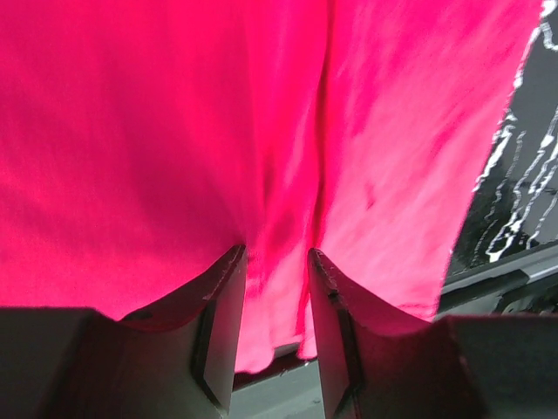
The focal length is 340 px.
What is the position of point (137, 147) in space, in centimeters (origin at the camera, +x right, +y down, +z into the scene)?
(-4.9, -2.3, 11.7)

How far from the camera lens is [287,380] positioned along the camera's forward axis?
0.237 meters

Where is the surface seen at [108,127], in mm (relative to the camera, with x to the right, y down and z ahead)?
(-56, -28, 111)

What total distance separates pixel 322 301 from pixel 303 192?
53 millimetres

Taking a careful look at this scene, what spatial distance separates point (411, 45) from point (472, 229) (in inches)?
5.55

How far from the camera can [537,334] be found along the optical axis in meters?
0.033

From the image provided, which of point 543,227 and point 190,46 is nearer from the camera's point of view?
point 190,46

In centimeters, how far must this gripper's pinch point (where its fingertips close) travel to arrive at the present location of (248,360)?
7.6

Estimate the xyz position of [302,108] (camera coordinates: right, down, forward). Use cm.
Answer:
(0.8, -3.9, 12.6)

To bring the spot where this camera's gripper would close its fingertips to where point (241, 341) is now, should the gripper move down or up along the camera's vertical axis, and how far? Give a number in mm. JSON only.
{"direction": "down", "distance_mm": 48}

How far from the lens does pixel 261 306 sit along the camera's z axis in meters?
0.170

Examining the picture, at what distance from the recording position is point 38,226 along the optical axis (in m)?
0.120

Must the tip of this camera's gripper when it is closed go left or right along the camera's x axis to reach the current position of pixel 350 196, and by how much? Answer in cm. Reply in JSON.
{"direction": "right", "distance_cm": 3.4}

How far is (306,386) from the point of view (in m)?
0.253

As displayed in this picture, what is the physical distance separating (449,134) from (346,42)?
2.86 inches

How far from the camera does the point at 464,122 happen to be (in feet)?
0.519

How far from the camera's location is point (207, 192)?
13.2 centimetres

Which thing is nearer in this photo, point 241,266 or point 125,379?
point 125,379

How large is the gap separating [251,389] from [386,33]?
0.219 meters

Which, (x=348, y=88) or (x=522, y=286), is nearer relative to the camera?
(x=348, y=88)

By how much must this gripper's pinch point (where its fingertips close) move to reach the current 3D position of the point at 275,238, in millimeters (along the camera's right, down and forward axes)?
(0, -8, 1)

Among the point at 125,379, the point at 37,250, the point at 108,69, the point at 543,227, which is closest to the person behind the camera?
the point at 125,379

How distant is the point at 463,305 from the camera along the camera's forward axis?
283 millimetres

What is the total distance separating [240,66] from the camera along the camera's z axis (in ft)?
0.365

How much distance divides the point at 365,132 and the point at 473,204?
0.349 feet

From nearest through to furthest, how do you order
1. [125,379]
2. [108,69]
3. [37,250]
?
[125,379], [108,69], [37,250]

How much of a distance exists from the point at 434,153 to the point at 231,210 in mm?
100
